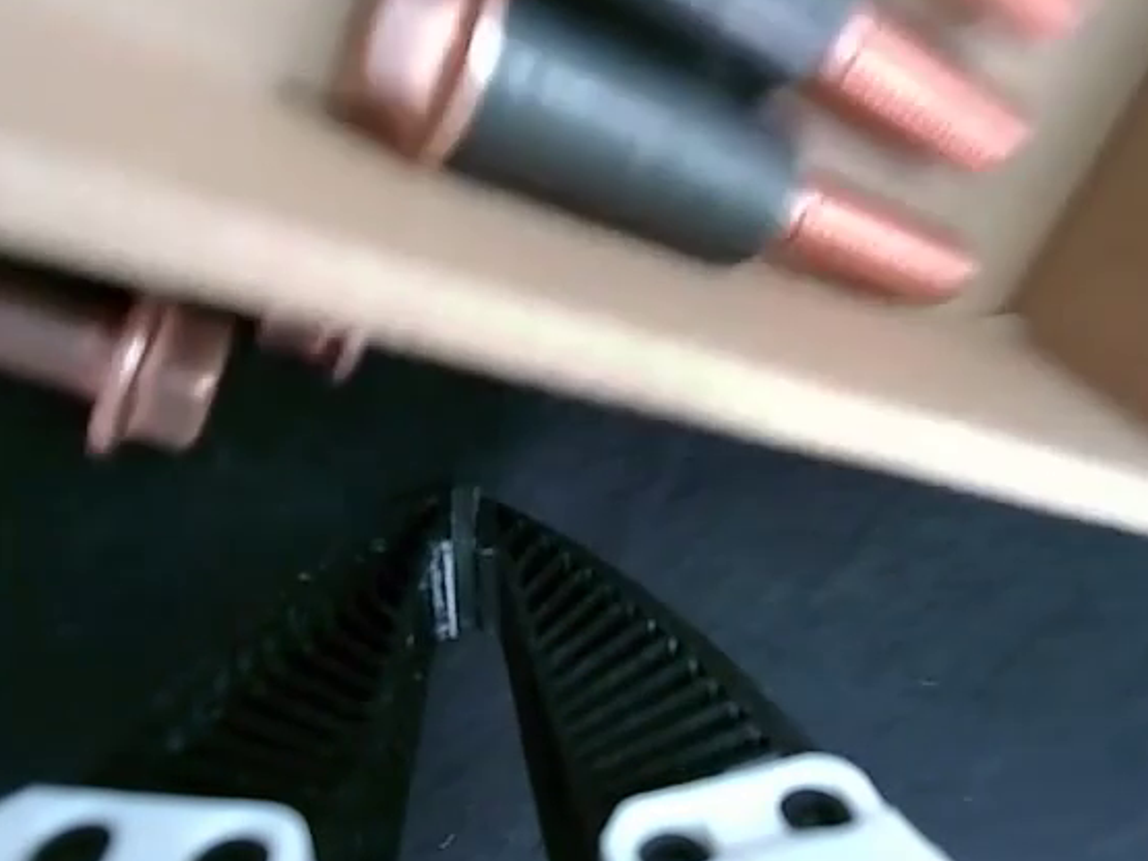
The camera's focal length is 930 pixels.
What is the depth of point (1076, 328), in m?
0.141
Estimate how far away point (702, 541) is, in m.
0.145
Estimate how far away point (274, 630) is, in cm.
9.6
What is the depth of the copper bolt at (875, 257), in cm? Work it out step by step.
Real span ~ 1.2 cm
Edges: (865, 289), (891, 210)
Apparent span = sqrt((891 - 865)**2 + (289 - 210)**2) = 83 px
Distance = focal length * real span / apparent span = 930 * 1.2 / 83 = 13.4 cm
